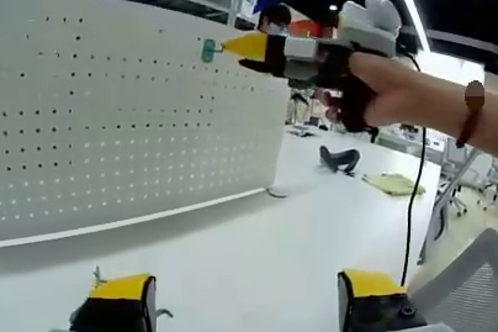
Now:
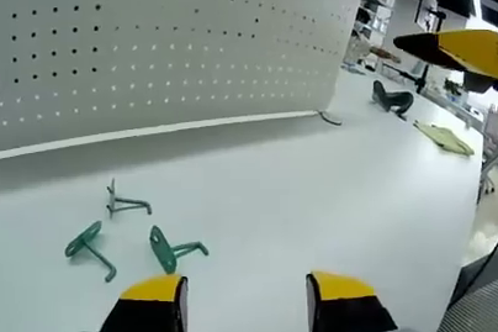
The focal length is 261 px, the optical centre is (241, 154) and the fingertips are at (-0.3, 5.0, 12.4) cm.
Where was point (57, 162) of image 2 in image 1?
[48, 251]
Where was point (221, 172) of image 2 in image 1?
[182, 254]
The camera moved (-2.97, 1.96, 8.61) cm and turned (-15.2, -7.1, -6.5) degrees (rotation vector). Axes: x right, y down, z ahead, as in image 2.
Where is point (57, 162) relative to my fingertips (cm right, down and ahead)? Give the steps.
Same point in image 1: (48, 251)
Lens distortion: too large to triangulate
Estimated depth ≈ 26.3 cm
Right of the camera ≈ -22.7 cm
Down from the camera ≈ 1.0 cm
From the fingertips = (right, down, depth) − fingertips = (-22.7, 1.0, 26.3) − (-0.3, 5.0, 12.4) = (-22.4, -4.0, 13.9) cm
Between the fingers? no
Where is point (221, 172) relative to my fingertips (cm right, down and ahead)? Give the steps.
Same point in image 1: (182, 254)
Lens distortion: too large to triangulate
Estimated depth ≈ 32.3 cm
Right of the camera = (x − centre x) × depth / focal length = (221 − 241) × 32.3 / 261 = -2.5 cm
Down from the camera = (y − centre y) × depth / focal length = (172 − 154) × 32.3 / 261 = 2.2 cm
From the fingertips = (right, down, depth) − fingertips = (-2.5, 2.2, 32.3) − (-0.3, 5.0, 12.4) = (-2.2, -2.8, 19.9) cm
Between the fingers? no
